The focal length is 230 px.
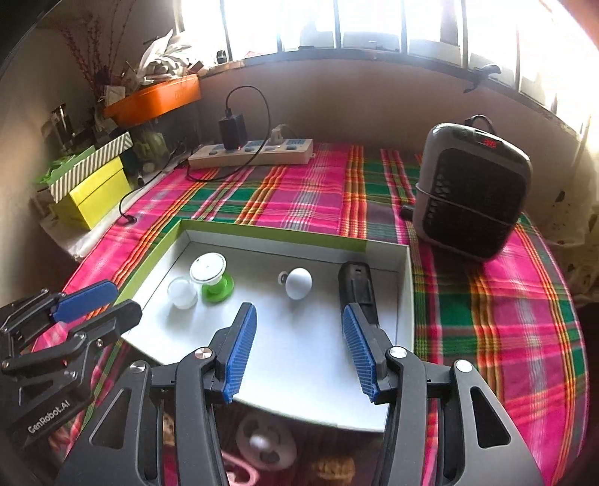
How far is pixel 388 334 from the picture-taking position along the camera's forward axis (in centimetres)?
16.1

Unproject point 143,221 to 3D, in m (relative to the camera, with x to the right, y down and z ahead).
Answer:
(-0.247, -0.048, 0.309)

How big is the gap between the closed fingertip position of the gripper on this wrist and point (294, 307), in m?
0.06

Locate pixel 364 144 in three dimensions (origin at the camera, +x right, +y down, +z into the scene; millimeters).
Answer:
(144, -229, 447)

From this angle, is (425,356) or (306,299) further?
(306,299)

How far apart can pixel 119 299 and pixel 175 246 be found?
9.1 centimetres

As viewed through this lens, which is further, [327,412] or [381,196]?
[381,196]

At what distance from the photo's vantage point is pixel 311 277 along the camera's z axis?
20.8 centimetres

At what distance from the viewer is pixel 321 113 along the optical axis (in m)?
0.44

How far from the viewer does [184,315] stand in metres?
0.19

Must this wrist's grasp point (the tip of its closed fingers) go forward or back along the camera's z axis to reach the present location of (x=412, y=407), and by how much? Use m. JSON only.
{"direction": "back", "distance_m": 0.081}

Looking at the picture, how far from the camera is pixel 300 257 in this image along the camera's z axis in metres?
0.22

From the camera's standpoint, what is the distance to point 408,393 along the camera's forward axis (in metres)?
0.05

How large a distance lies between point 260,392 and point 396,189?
1.015 feet

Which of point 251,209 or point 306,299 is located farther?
point 251,209

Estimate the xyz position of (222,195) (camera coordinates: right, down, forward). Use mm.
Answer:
(-113, -84, 330)

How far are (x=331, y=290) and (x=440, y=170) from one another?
147mm

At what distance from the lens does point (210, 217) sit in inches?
11.56

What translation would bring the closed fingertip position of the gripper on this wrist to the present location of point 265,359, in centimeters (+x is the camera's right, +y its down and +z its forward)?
(-2.5, 4.5, 2.9)

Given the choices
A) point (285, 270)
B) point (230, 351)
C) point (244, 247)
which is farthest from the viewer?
point (244, 247)

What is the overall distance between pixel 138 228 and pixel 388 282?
0.35m

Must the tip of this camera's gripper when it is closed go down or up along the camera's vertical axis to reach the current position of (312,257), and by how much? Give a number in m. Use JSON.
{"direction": "up", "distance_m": 0.031}

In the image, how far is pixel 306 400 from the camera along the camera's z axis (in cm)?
13.4

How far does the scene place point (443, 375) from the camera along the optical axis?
63 millimetres

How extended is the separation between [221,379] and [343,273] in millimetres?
138

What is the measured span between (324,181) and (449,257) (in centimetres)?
20.8

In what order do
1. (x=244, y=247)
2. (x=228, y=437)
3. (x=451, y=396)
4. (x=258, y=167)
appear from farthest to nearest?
(x=258, y=167) > (x=244, y=247) > (x=228, y=437) > (x=451, y=396)
